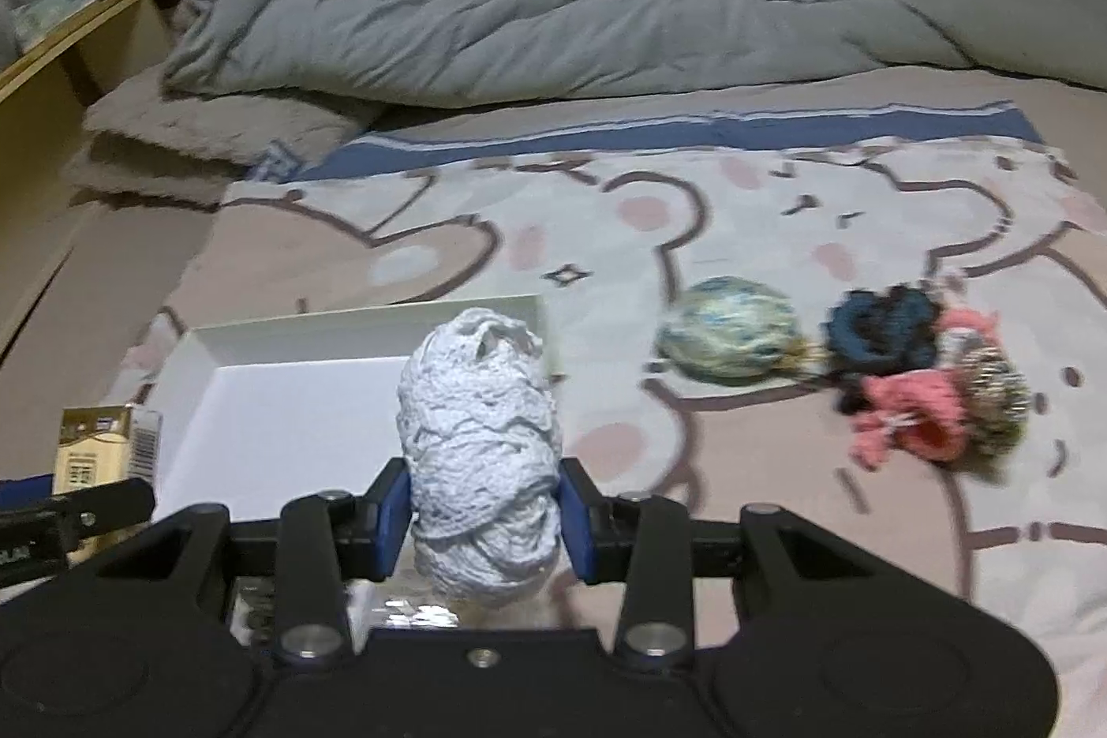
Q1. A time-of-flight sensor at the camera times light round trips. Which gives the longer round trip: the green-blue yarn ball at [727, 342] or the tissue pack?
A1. The green-blue yarn ball.

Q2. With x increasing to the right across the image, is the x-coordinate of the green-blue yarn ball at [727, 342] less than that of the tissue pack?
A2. No.

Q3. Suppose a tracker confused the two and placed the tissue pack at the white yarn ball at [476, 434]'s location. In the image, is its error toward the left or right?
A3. Right.

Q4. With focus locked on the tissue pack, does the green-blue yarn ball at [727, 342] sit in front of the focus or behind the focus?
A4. Behind the focus.

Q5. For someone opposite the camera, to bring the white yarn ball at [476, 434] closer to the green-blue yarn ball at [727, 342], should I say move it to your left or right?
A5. Left.

